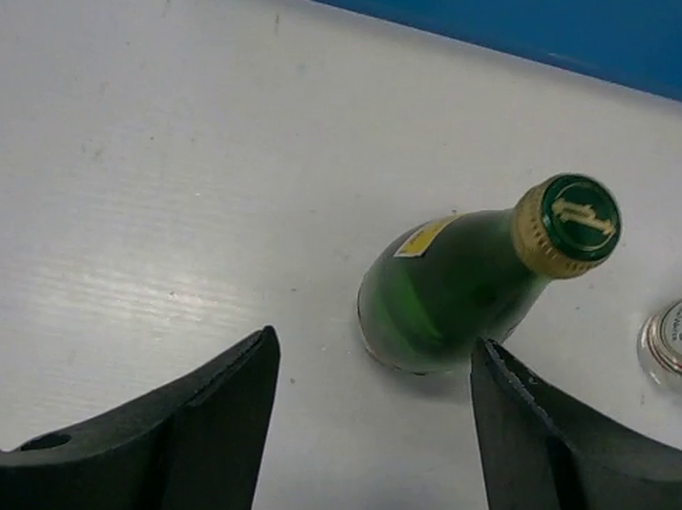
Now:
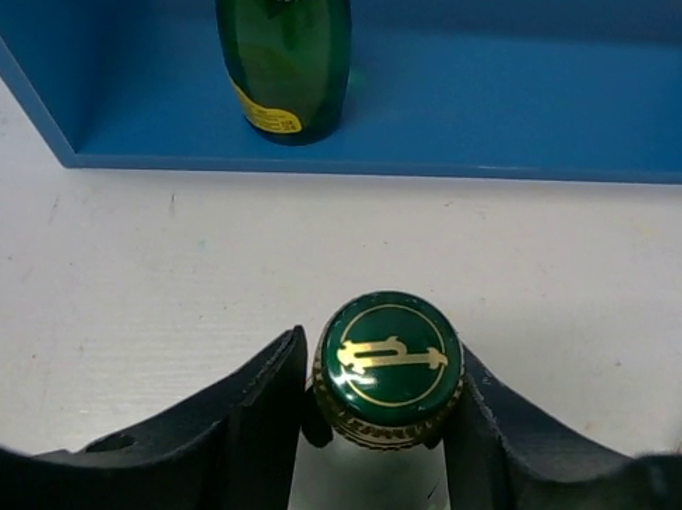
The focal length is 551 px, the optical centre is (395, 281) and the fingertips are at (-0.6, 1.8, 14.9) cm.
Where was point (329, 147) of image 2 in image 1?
[425, 4]
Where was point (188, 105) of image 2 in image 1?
out of view
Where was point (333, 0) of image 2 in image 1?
out of view
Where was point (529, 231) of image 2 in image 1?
[576, 121]
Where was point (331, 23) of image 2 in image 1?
out of view
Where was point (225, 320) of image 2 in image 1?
[317, 141]
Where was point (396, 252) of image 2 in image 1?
[465, 116]
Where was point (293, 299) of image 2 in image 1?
[376, 137]
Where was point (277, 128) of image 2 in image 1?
out of view
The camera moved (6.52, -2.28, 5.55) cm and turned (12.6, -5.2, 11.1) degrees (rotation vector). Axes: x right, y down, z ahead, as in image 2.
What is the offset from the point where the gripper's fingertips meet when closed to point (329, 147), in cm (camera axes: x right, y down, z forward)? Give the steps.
Same point in image 1: (425, 4)
Lens distortion: small
Without the rotation = (425, 4) rotated by (-12.6, 5.2, -11.1) degrees = (432, 136)
Disparity in x = 432 - 329 = 103 px
Pixels from centre = 432 - 395 = 37 px
Depth = (focal length * move right - pixels from centre * move ahead) / disparity = (551 * 6.52 - 37 * 5.55) / 103 = (3592.52 - 205.35) / 103 = 3387.17 / 103 = 32.9 cm
Right of the camera = (x - centre x) * depth / focal length = (329 - 395) * 32.9 / 551 = -3.9 cm
Down from the camera = (y - centre y) * depth / focal length = (147 - 281) * 32.9 / 551 = -8.0 cm
From the fingertips = (right, down, depth) - fingertips = (-3.9, -8.0, 32.9) - (-0.6, 1.8, 14.9) = (-3.3, -9.8, 18.0) cm
Is that point where the fingertips would close? no
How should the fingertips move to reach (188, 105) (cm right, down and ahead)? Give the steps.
Same point in image 1: out of view, so can't triangulate
Depth by eye: about 33.5 cm
Right of the camera: about -12.7 cm
Down from the camera: about -10.8 cm
From the fingertips = (right, down, depth) - fingertips = (-12.7, -10.8, 33.5) - (-0.6, 1.8, 14.9) = (-12.1, -12.6, 18.6) cm
Is that point where the fingertips would close? no
